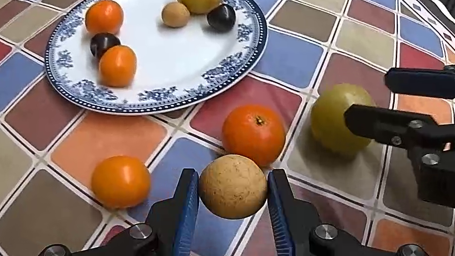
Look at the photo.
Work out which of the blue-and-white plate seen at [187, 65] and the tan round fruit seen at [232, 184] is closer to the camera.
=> The tan round fruit.
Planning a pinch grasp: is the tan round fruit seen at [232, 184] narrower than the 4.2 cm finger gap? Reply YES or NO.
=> YES.
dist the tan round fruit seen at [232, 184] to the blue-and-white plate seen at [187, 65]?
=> About 160 mm.
